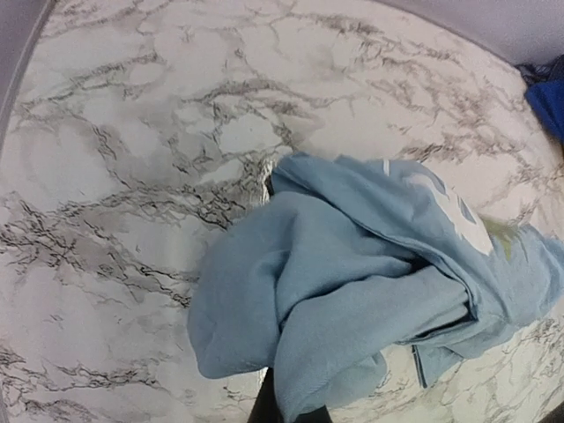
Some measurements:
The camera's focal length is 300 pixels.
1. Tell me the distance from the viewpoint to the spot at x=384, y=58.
That's 32.5 centimetres.
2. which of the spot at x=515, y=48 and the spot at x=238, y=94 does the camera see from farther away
The spot at x=515, y=48.
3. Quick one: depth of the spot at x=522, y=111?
Maybe 40.1 centimetres.
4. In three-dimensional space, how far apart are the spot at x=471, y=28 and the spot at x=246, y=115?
Around 45.2 centimetres, point to point.
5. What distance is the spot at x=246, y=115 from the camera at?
Its depth is about 27.1 centimetres.
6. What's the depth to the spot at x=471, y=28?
I'd estimate 38.6 centimetres.
